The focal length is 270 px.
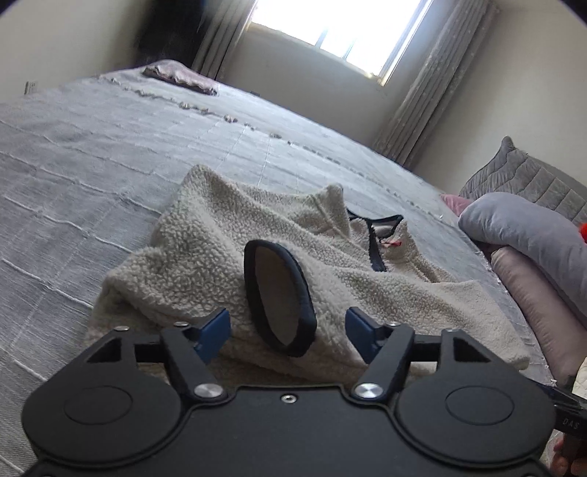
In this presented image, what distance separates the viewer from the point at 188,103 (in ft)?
2.131

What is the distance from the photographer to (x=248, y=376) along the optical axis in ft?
0.536

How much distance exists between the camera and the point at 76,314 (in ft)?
0.468

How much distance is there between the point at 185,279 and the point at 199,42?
7.157 feet

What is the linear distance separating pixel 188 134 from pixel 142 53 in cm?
180.4

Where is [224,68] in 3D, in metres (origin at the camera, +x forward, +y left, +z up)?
(1.760, 0.489, 1.398)

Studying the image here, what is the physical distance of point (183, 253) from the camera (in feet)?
0.627

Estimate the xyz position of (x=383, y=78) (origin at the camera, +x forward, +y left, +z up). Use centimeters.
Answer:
(198.7, -85.7, 150.9)

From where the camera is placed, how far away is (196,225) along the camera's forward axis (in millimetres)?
211

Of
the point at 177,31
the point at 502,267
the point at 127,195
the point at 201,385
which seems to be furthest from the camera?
the point at 177,31

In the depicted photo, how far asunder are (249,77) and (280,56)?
0.311 m

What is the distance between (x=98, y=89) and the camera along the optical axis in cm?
48.2

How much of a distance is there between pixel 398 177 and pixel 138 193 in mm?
1124

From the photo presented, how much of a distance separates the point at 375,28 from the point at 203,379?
2746 mm

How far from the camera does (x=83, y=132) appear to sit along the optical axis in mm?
313

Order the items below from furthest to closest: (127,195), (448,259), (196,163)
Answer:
(448,259) → (196,163) → (127,195)

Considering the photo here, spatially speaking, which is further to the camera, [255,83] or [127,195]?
[255,83]

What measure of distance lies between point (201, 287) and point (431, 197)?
1278 mm

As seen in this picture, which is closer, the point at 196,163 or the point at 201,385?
the point at 201,385

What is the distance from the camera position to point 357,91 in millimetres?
2024

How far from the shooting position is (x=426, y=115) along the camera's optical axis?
78.64 inches

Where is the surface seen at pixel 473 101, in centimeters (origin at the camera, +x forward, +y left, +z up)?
(170.3, -162.0, 126.9)
